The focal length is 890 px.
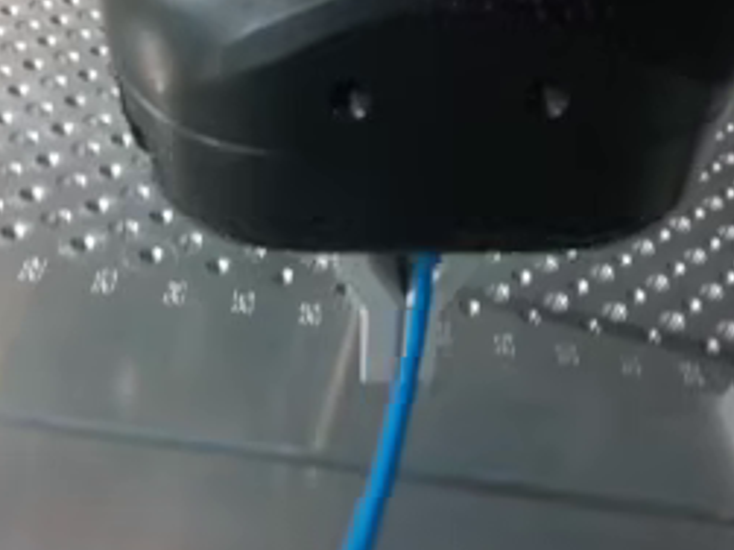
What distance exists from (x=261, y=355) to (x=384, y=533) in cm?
6.3

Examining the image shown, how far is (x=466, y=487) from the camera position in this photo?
0.224m

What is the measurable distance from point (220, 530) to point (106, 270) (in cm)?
9.4

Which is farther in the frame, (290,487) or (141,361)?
(141,361)

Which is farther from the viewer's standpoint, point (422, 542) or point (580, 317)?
point (580, 317)

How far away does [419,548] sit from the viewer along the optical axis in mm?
206

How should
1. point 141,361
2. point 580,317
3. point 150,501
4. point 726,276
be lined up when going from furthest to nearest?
1. point 726,276
2. point 580,317
3. point 141,361
4. point 150,501

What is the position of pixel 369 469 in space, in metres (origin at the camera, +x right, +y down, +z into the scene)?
(0.001, 0.049, 0.221)

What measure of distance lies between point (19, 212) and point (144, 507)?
114mm

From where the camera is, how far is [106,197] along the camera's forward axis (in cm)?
28.3

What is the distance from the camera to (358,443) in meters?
0.227

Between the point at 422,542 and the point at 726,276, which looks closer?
the point at 422,542

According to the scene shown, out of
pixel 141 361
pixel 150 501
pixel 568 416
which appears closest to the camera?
pixel 150 501

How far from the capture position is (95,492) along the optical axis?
0.649 ft

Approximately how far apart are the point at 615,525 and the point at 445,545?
4.7cm

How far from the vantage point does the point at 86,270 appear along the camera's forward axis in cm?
25.4

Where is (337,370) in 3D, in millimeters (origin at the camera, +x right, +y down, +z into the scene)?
(-8, 27, 246)

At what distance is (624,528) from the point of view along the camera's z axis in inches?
8.87

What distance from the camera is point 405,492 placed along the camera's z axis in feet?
0.715

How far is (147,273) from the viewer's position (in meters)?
0.259

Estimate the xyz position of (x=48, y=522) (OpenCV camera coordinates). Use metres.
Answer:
(-0.069, 0.054, 0.189)

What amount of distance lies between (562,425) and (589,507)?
27mm

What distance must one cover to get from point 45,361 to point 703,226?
250 mm
